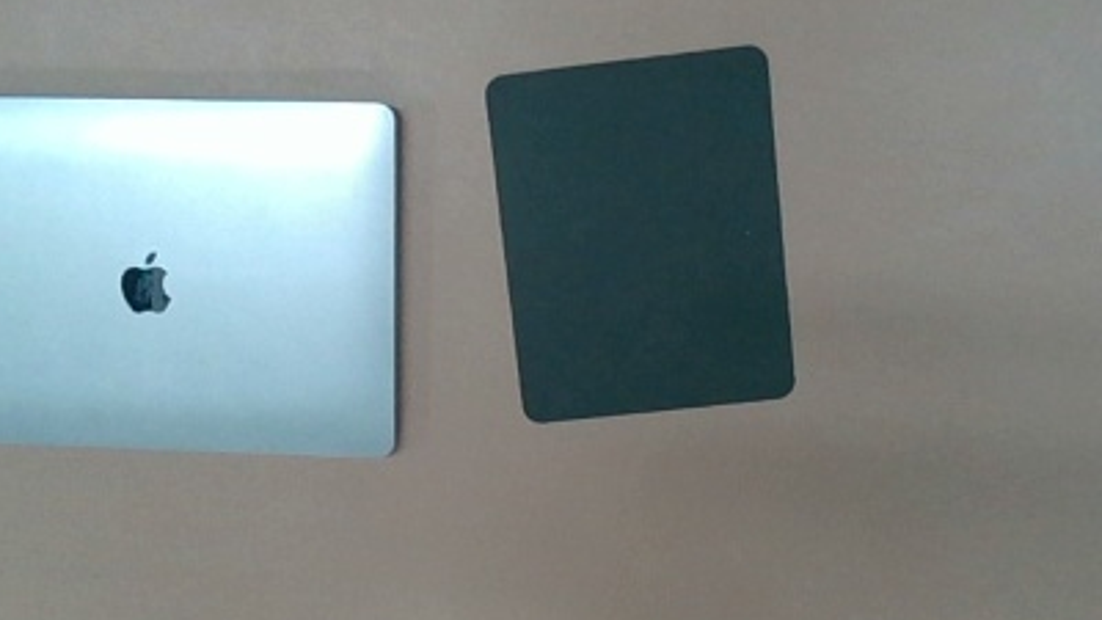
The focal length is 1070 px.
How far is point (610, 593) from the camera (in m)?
0.66
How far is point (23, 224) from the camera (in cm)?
63.9
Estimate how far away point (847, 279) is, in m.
0.63
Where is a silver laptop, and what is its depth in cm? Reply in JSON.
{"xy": [133, 271], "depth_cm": 64.0}
